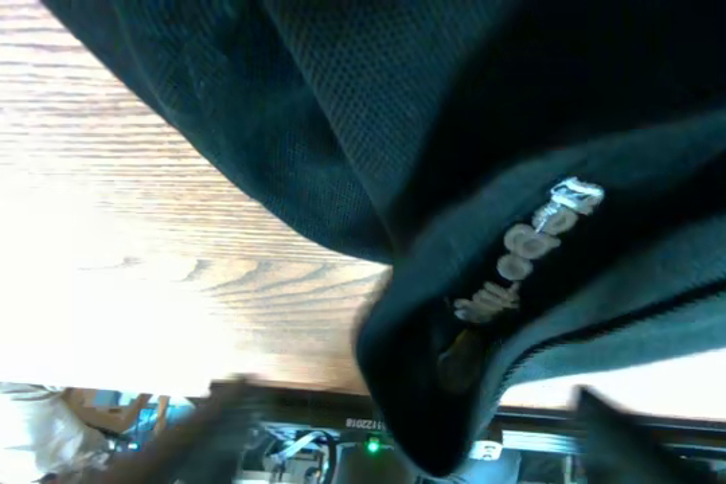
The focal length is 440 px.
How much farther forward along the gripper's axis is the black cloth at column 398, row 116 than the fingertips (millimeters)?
16
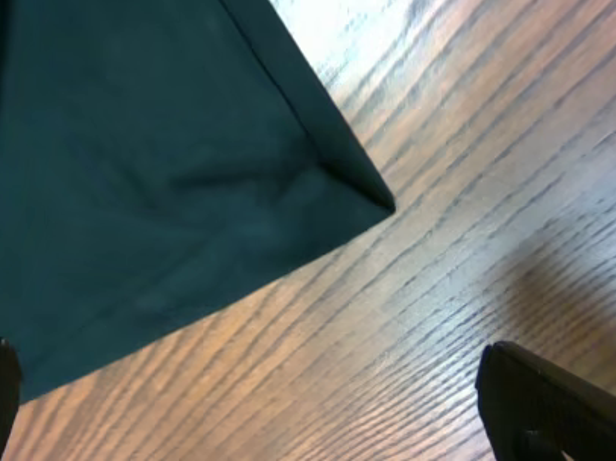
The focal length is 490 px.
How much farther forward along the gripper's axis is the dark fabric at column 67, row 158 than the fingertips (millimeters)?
160
